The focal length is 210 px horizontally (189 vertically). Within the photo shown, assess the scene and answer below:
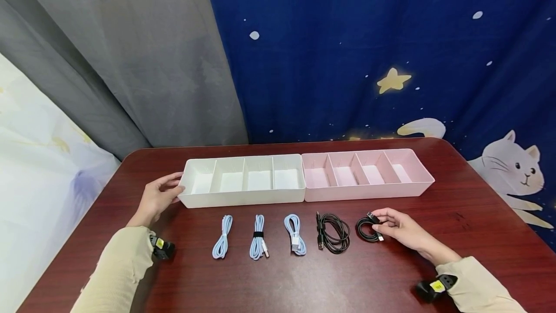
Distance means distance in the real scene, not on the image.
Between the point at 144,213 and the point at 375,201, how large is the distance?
19.49 inches

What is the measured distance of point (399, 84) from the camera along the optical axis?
50.5 centimetres

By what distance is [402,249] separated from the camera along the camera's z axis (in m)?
0.42

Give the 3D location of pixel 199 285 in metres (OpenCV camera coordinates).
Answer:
(-0.153, 0.261, 0.374)

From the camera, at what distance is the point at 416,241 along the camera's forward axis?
356 mm

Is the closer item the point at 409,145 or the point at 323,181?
the point at 323,181

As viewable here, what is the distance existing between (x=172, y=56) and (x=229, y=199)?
370mm

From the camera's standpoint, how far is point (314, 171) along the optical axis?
563 mm

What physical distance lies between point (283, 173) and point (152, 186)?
0.30 metres

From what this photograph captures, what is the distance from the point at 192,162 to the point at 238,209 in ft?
0.56

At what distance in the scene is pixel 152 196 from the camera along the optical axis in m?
0.40

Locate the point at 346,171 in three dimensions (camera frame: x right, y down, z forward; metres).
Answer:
(0.171, 0.046, 0.558)

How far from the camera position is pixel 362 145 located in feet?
2.13

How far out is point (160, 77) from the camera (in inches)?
18.60

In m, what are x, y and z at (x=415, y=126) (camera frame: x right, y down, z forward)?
(0.396, -0.100, 0.614)

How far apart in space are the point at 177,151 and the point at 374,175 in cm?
59.3

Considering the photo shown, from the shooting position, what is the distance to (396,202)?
0.49 metres

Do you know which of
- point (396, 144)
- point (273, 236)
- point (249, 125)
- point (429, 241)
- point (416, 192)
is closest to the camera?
point (429, 241)

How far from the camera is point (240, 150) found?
0.63 m

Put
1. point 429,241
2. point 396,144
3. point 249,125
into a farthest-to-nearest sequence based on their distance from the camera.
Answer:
point 396,144, point 249,125, point 429,241

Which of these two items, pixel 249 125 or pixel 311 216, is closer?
pixel 311 216

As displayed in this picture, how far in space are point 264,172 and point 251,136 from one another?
0.14 metres

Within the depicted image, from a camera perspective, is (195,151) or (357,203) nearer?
(357,203)
